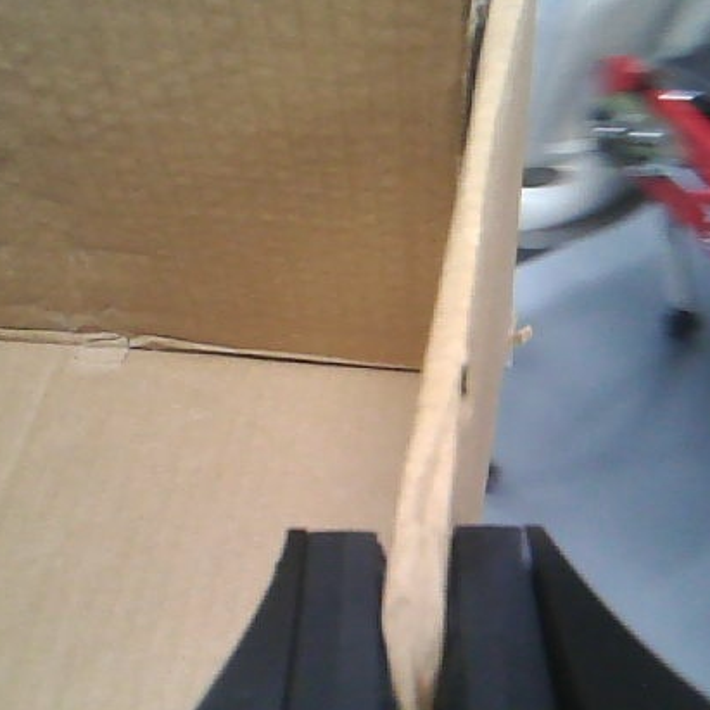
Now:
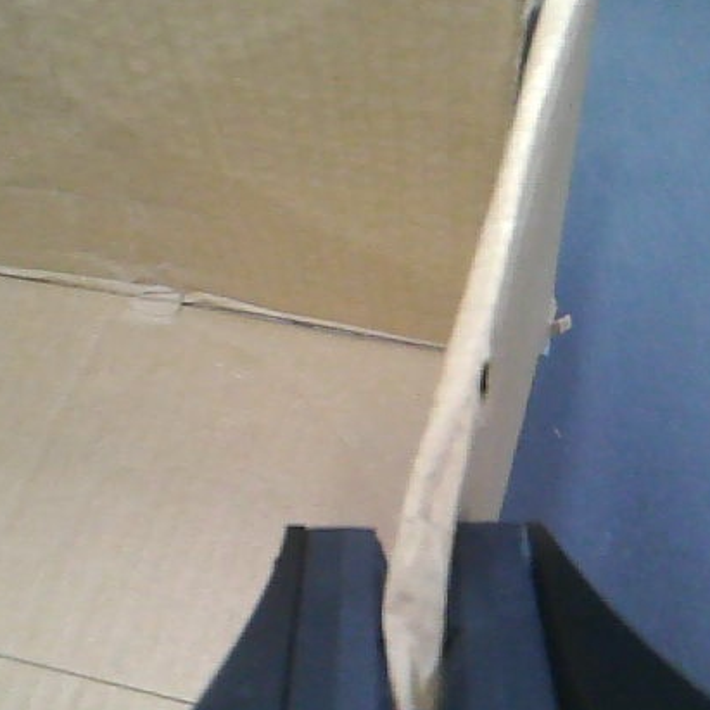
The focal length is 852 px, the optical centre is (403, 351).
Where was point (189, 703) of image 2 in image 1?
out of view
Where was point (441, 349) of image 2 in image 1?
[414, 374]
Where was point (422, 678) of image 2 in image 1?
moved
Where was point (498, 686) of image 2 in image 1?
on the gripper
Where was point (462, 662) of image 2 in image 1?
on the gripper
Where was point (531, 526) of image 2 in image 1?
on the gripper
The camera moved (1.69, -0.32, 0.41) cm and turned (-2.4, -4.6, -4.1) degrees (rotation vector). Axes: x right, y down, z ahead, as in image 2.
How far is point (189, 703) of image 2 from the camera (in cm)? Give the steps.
Same point in image 1: out of view, so can't triangulate
Depth: about 27.9 cm
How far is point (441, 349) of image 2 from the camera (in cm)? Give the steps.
Same point in image 1: (414, 374)
Lens distortion: small
With the camera's turn undone = (414, 374) rotated by (2.4, 4.6, 4.1) degrees = (482, 342)
Shift in x = 482 - 441 = 41 px
Pixels from centre = 482 - 403 = 79 px
Depth = (focal length * move right - pixels from centre * move ahead) / shift = (852 * 1.69 - 79 * 0.41) / 41 = (1439.88 - 32.39) / 41 = 1407.49 / 41 = 34.3 cm
